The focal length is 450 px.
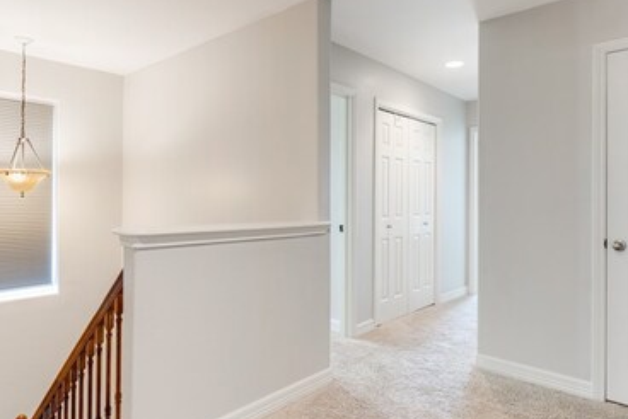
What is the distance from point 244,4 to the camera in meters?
2.84

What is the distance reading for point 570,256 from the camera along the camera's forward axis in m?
2.64

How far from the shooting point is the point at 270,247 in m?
2.44

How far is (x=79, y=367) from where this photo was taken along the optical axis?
7.53 ft

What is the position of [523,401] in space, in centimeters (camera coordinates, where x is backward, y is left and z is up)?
(-252, -115, -106)

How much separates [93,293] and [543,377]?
12.4ft

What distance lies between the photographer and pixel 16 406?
3768mm

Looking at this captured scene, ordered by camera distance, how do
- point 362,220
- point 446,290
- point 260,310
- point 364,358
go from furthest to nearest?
1. point 446,290
2. point 362,220
3. point 364,358
4. point 260,310

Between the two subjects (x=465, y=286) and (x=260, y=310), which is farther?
(x=465, y=286)

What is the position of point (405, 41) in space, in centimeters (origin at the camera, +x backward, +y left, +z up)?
(-351, -71, 130)

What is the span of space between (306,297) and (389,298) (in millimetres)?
1754

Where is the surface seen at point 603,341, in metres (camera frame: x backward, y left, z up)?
(-2.53, -1.60, -0.73)

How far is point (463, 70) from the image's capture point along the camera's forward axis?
4272 millimetres

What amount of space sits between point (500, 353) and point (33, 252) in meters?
3.88

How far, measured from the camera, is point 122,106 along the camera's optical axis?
14.9 ft

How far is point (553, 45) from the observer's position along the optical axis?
2694 millimetres

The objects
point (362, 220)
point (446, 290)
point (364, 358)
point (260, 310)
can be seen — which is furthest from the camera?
point (446, 290)

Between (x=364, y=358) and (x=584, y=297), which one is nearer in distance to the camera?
(x=584, y=297)

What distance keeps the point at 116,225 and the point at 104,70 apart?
151 centimetres

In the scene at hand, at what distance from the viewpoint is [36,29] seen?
10.8 ft

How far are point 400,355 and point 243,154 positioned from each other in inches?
72.4

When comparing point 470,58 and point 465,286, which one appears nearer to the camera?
point 470,58

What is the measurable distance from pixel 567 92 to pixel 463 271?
10.3 ft
